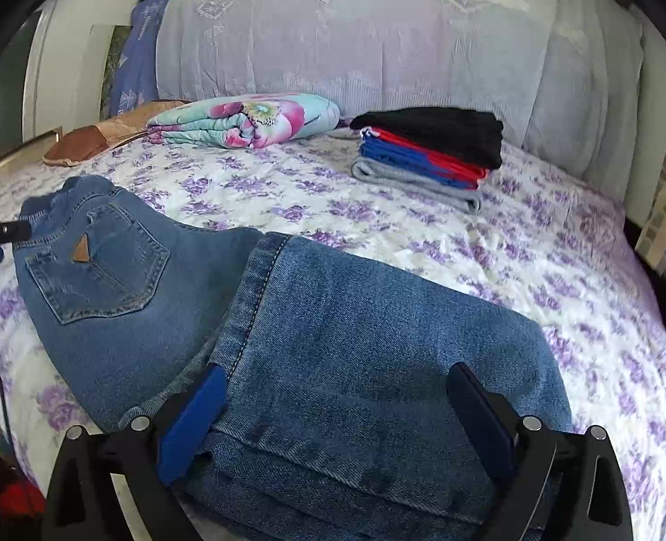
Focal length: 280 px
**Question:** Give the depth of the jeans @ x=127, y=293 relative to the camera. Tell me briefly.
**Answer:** About 14 cm from the camera.

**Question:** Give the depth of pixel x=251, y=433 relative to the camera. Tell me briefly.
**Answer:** About 8 cm from the camera.

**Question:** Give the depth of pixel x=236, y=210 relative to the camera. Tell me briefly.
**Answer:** About 30 cm from the camera.

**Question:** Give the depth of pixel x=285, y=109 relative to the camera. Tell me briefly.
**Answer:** About 56 cm from the camera.

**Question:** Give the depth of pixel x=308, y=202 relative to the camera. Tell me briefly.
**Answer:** About 34 cm from the camera.

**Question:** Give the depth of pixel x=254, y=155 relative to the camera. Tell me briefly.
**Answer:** About 47 cm from the camera.

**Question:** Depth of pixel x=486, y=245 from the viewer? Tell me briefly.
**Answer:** Looks like 33 cm.

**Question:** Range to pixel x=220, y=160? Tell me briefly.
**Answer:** About 41 cm.

